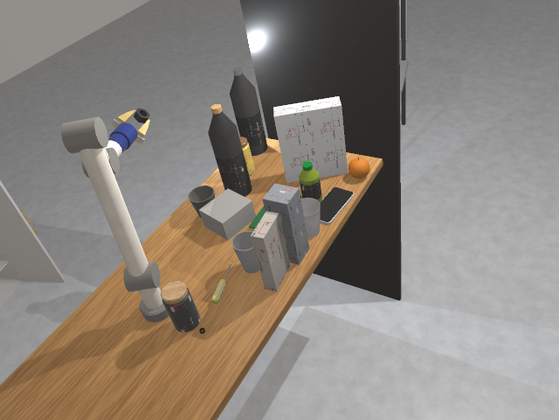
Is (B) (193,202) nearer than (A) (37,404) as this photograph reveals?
No

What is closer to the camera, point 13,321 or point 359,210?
point 359,210

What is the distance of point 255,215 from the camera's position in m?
1.50

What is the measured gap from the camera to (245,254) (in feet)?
4.19

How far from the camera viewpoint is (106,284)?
4.580 feet

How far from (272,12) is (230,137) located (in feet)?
1.61

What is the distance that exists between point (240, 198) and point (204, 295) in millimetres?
325

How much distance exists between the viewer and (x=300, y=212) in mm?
1275

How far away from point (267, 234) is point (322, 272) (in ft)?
4.26

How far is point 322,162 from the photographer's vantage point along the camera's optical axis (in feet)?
5.15

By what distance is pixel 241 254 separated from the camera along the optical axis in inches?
50.40

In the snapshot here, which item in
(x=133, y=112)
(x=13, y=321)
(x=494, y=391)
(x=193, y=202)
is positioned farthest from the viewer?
(x=13, y=321)

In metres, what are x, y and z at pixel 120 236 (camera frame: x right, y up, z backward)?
(-0.360, -0.060, -1.120)

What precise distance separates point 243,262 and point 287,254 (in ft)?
0.39

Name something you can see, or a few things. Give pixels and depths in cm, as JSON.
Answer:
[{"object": "phone", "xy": [334, 204], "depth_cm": 148.6}, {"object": "cup", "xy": [201, 196], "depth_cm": 156.4}, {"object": "bottle", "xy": [247, 112], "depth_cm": 166.0}, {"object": "box", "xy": [228, 213], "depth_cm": 143.7}]

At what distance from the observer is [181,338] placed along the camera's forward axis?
1.21 metres

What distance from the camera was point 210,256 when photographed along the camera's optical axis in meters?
1.41

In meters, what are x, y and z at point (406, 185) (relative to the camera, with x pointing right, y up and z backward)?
(0.735, 0.144, -2.868)
